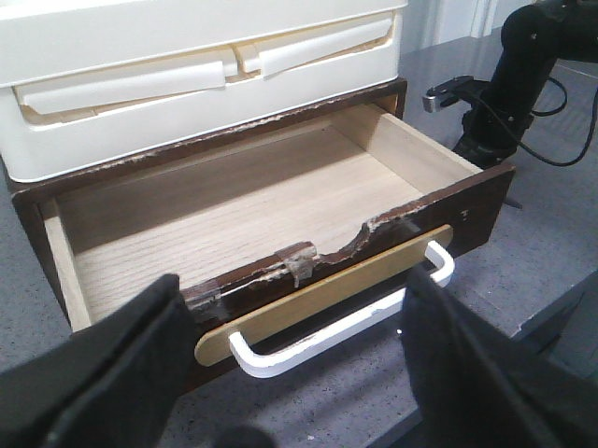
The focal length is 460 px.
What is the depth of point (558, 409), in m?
0.06
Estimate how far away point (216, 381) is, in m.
0.42
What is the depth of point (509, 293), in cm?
49.4
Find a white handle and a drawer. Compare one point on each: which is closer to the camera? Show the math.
White handle: pixel (260, 366), depth: about 25.5 cm
Drawer: pixel (263, 217), depth: about 41.1 cm
Comparison: 25.5 < 41.1
Closer: white handle
